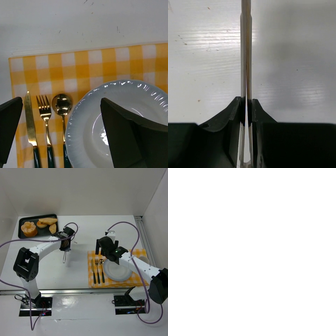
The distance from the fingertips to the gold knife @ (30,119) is 15.5 centimetres.
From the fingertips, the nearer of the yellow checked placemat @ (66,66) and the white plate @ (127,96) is the yellow checked placemat.
